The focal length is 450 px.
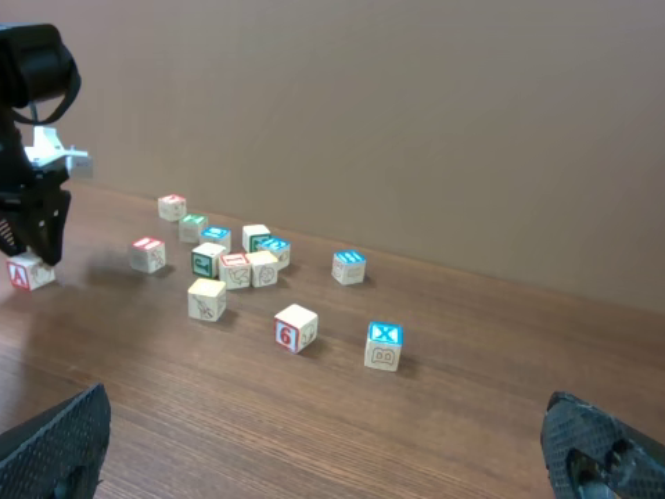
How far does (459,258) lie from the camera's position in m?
0.62

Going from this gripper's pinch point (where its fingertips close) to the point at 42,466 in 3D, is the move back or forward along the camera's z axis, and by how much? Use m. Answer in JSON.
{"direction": "back", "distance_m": 0.022}

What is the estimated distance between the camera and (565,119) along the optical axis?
52.0cm

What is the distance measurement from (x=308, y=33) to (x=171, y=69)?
0.723ft

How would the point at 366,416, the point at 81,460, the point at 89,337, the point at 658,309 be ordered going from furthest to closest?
the point at 658,309
the point at 89,337
the point at 366,416
the point at 81,460

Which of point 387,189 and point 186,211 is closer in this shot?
point 387,189

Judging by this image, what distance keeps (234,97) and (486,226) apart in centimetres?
39.2

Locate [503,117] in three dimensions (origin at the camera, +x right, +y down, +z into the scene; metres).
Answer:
(0.205, -0.159, 0.539)

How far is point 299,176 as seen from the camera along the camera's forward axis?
0.65 meters

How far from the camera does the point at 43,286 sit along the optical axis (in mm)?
474

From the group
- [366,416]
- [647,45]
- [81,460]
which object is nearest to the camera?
[81,460]

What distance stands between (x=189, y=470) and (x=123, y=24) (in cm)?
63.2

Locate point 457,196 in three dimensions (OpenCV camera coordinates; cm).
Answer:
(16.4, -7.0, 59.0)

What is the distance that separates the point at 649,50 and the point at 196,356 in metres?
0.55

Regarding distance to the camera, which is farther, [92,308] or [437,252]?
[437,252]

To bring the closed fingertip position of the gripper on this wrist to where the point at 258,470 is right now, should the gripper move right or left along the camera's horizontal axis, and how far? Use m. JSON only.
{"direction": "left", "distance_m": 0.048}

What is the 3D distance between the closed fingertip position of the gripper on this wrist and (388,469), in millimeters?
249

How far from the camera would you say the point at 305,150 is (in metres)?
0.63

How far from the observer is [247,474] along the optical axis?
0.29m

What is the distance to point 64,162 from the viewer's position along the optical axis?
0.46 m

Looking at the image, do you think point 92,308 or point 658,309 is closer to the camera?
point 92,308

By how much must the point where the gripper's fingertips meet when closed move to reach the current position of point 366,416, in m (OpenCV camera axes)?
(0.028, 0.097, 0.259)

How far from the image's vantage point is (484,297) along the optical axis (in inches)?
21.77

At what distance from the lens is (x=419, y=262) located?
62.6cm

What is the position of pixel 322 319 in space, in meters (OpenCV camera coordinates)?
(-0.011, 0.073, 0.471)

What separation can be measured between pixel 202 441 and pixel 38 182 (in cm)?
28.5

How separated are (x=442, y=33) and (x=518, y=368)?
0.38 meters
